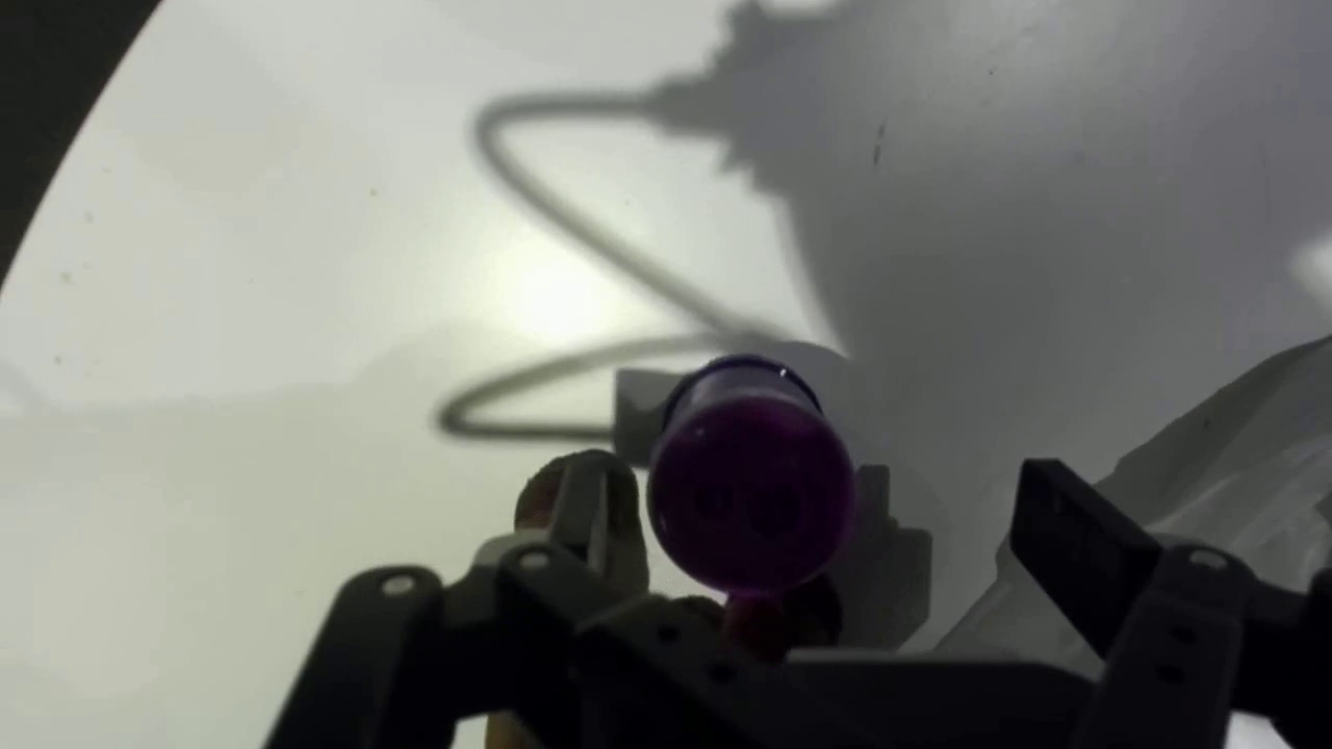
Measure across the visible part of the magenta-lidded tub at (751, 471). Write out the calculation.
Actual size ≈ 4.3 cm
Edges: (654, 450), (853, 503)
Size in the image = √((853 - 654)² + (503 - 450)²) = 206 px
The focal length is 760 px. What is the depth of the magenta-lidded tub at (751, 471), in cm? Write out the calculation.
Distance = focal length × actual size / size in the image = 760 × 4.3 / 206 = 15.9 cm
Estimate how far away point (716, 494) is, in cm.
16.0
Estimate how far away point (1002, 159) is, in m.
0.197
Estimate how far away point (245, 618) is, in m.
0.241
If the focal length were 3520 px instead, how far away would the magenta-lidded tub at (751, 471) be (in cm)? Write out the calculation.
Distance = focal length × actual size / size in the image = 3520 × 4.3 / 206 = 73.5 cm
